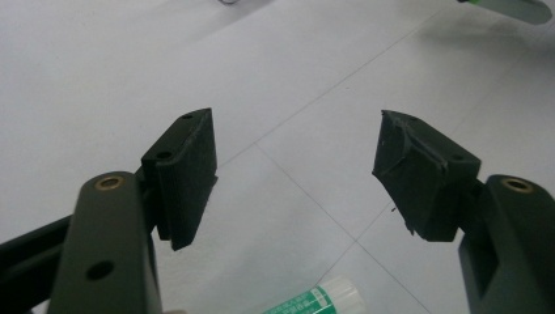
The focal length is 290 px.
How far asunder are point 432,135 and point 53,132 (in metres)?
0.229

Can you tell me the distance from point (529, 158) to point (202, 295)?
247 millimetres

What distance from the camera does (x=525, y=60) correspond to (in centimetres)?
27.2

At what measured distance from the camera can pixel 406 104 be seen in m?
0.231

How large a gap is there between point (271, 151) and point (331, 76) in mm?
92

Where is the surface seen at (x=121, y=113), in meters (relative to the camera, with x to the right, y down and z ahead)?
(-0.115, -0.032, 0.207)

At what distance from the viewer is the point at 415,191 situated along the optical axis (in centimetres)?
8.6

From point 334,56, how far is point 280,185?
0.137 m

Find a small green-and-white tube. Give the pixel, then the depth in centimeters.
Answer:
[314,298], 13.1 centimeters

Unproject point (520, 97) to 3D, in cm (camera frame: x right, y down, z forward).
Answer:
(21.1, -5.2, 24.5)

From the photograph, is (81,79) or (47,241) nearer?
(47,241)

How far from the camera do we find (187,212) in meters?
0.086

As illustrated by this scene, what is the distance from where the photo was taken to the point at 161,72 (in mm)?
231

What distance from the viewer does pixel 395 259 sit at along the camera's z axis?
6.52 inches

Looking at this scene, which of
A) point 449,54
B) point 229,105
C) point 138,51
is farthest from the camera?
point 449,54

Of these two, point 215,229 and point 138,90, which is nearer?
point 215,229

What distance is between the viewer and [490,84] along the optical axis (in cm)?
25.1

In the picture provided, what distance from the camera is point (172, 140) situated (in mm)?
90
